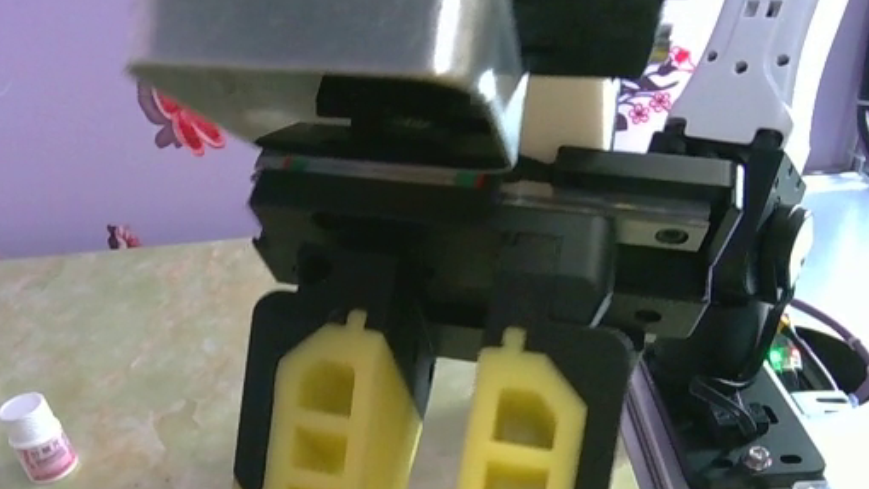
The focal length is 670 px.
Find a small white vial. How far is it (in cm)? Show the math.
Pixel: (34, 430)
Opposite edges: (15, 396), (59, 479)
Apparent span = √((59 - 15)² + (479 - 396)²) = 94 px
True span ≈ 5.7 cm
Distance from the camera = focal length × true span / apparent span = 670 × 5.7 / 94 = 40.6 cm
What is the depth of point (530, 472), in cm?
11.6
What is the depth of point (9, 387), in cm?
49.7
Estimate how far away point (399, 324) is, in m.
0.138
